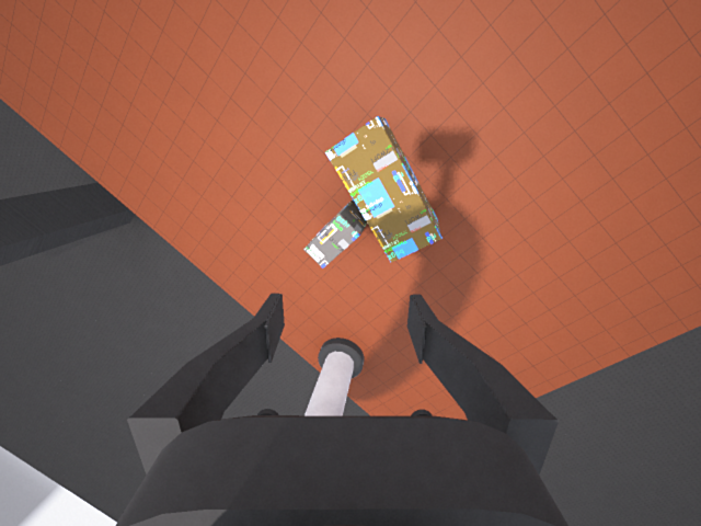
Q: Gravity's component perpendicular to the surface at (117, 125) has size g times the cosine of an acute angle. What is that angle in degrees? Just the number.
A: 0
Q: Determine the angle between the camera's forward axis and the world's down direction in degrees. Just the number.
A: 27
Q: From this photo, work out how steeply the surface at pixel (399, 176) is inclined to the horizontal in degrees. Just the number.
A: 0
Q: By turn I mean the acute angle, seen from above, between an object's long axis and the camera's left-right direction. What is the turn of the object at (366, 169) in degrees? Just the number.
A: 58
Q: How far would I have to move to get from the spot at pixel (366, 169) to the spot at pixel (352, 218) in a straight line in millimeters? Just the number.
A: 66
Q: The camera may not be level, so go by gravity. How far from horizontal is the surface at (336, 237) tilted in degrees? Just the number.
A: 0
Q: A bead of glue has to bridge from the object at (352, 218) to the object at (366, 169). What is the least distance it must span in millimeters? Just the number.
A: 12
